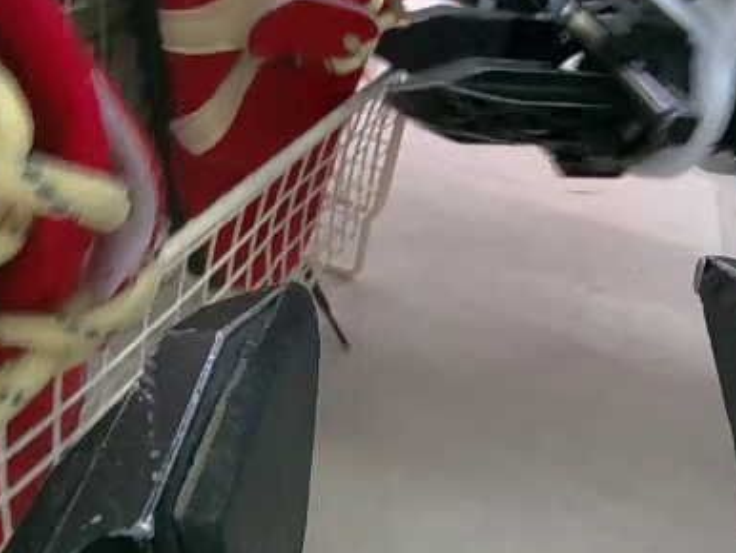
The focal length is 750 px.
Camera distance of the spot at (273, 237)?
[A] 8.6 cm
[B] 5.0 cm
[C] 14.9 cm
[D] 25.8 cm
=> [D]
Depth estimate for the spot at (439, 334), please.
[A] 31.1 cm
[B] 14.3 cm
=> [A]
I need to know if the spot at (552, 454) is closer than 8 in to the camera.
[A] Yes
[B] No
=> [B]
